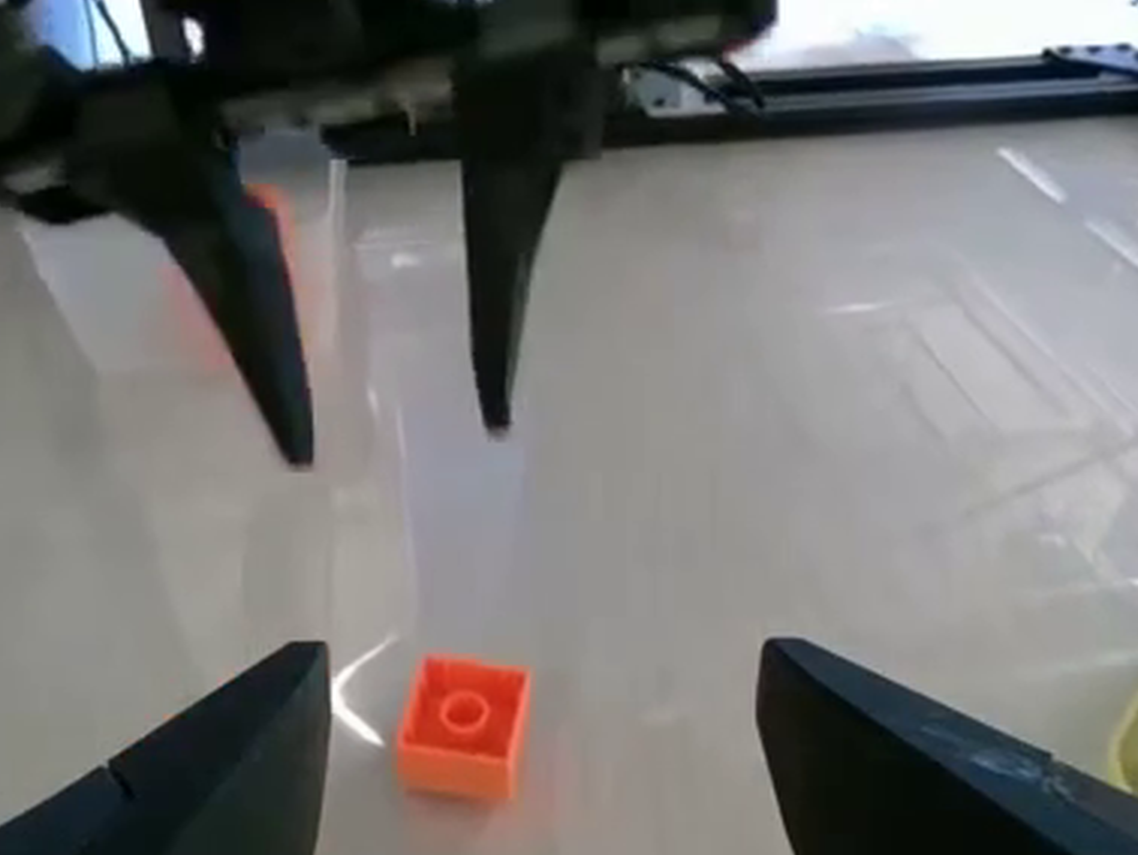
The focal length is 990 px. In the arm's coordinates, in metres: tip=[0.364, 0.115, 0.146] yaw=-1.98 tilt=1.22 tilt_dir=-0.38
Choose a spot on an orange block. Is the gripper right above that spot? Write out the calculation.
Orange block: at (459, 754)
Going straight down, the gripper lands: below the image
Gap right in the image ≈ -0.024 m
Gap up in the image ≈ 0.086 m
Image right, in the arm's axes = (cos(yaw), sin(yaw)) = (cos(-1.98), sin(-1.98)) = (-0.398, -0.917)
Image up, in the arm's axes = (-sin(yaw), cos(yaw)) = (0.917, -0.398)
Move = gap right × image right + gap up × image up = -0.024 × (-0.398, -0.917) + 0.086 × (0.917, -0.398) = (0.088, -0.012) m
Target = tip + move = (0.364, 0.115) + (0.088, -0.012) = (0.452, 0.103) m
Distance to move = √(0.088² + (-0.012)²) = 0.089 m
Lined up (within 0.02 m)? 0.089 ≥ 0.02, so no
